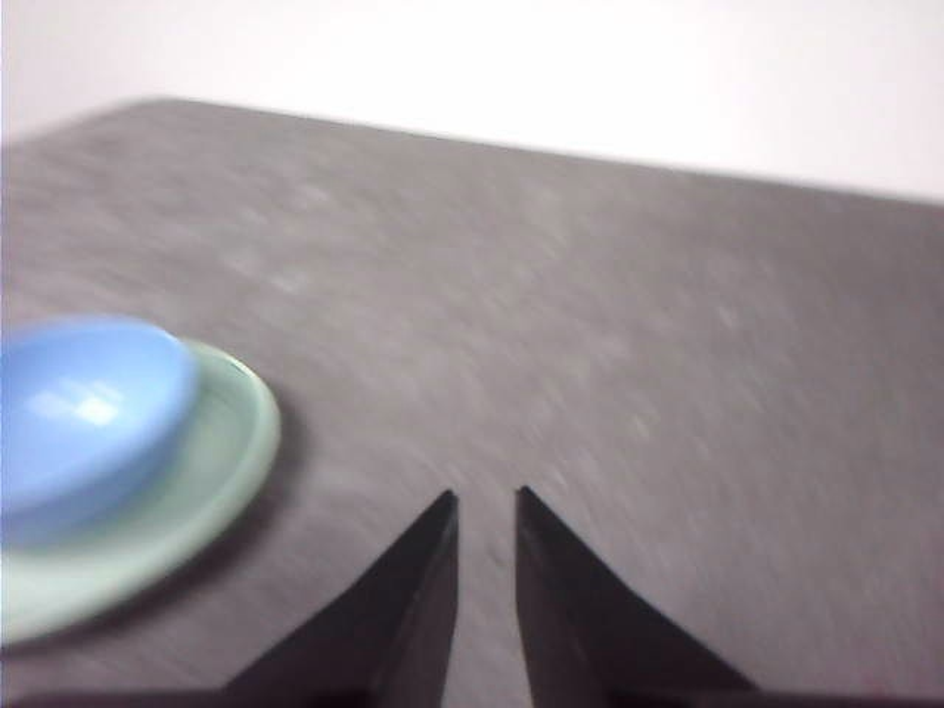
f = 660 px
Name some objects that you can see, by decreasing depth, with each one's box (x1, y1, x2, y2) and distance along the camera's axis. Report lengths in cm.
blue bowl: [1, 317, 198, 546], 36.2 cm
green plate: [1, 342, 280, 645], 34.8 cm

